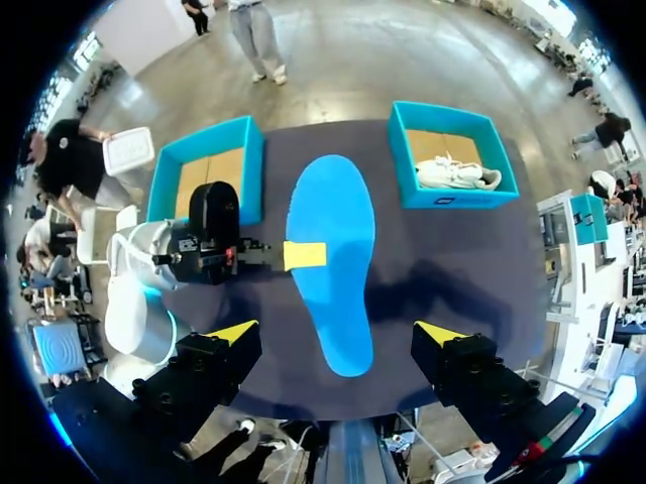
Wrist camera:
A straight line from the surface at 275,224 to the surface at 295,331 would be 310 millimeters long.
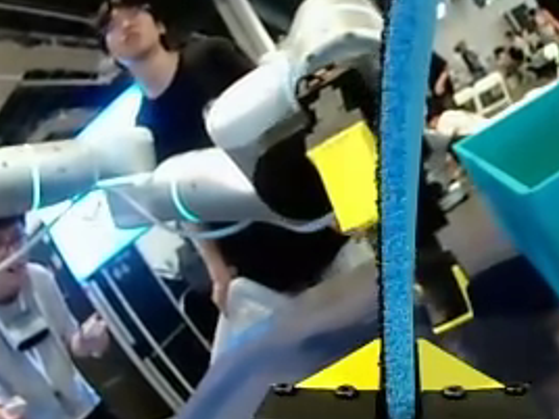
A straight line from the surface at 59,17 to the insole at 407,86 would be 6695 millimeters long.
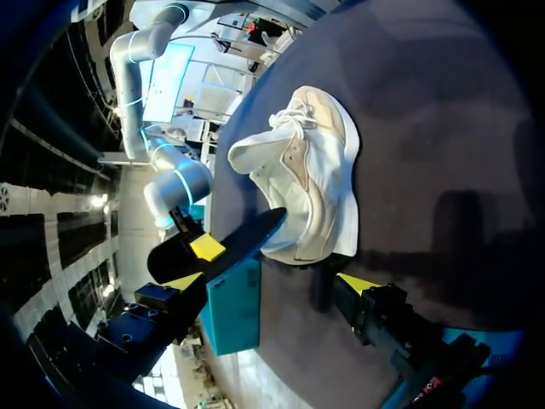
A straight line from the surface at 239,55 to the shoe at 307,179 would be 3337 millimeters long.
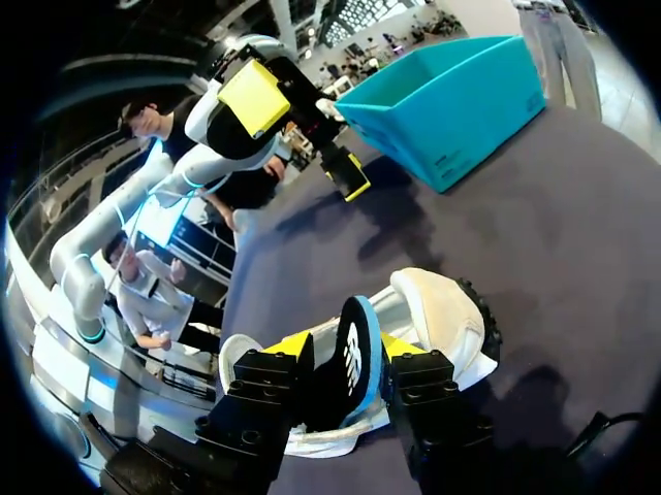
A straight line from the surface at 196,362 to the surface at 345,184 would be 3014 millimeters long.
